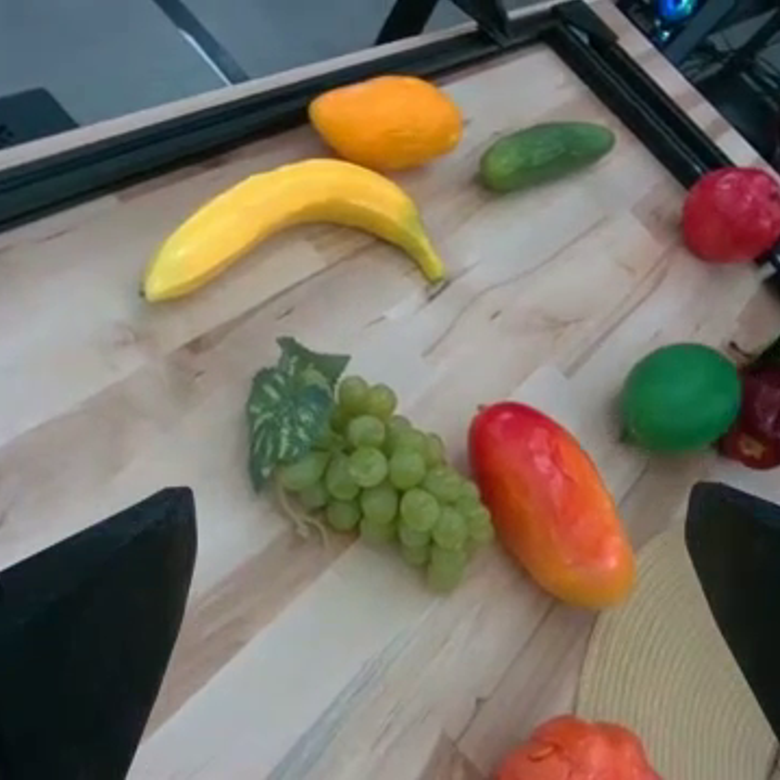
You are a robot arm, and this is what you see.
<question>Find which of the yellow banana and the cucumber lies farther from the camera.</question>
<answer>It would be the cucumber.</answer>
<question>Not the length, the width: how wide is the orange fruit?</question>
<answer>My estimate is 0.059 metres.</answer>
